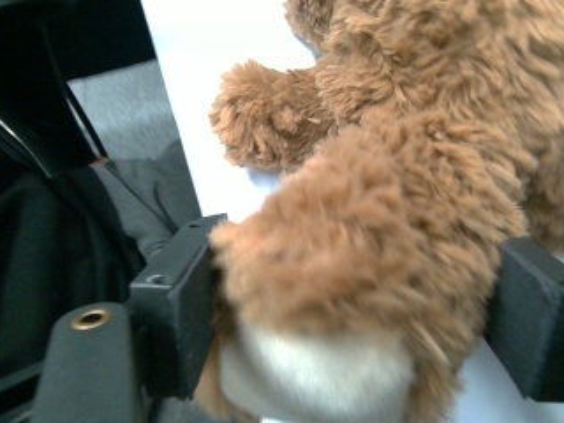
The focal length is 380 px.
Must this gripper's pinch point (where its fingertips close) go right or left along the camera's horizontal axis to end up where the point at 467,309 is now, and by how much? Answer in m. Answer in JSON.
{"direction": "right", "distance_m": 0.024}

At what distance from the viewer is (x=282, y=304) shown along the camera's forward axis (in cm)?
7.6

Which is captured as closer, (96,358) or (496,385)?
(96,358)

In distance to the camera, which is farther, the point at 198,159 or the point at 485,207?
the point at 198,159

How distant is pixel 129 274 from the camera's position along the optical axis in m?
0.312

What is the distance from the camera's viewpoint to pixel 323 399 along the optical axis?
0.244 ft

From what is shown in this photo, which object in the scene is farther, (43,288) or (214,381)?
(43,288)

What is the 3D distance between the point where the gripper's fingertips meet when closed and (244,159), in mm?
87

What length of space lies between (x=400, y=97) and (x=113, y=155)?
1.376 m

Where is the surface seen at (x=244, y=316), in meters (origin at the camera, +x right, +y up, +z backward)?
(-0.008, -0.022, -0.082)

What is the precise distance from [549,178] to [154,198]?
0.333 metres

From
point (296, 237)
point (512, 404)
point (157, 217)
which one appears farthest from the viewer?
point (157, 217)

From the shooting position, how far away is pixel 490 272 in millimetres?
83

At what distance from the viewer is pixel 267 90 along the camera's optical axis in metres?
0.178

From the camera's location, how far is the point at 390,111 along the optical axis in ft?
0.322

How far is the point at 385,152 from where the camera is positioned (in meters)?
0.088

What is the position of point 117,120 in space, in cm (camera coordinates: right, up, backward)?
(-60.0, 33.3, -143.9)

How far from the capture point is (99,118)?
1471 millimetres

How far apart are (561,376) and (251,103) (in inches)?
5.93

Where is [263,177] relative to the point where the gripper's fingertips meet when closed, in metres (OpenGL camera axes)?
(-0.026, 0.025, -0.100)

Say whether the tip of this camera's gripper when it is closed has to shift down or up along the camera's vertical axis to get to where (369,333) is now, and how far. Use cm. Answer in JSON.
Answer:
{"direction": "down", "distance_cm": 1.8}

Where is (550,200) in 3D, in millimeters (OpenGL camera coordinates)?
(80, 3, -108)

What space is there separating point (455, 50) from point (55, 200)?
320mm

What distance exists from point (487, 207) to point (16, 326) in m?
0.263

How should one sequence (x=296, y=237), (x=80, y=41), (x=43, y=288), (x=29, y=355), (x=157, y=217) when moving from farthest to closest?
(x=80, y=41) > (x=157, y=217) > (x=43, y=288) > (x=29, y=355) > (x=296, y=237)

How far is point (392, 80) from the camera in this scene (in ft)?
0.327

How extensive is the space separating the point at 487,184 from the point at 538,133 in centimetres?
2.1
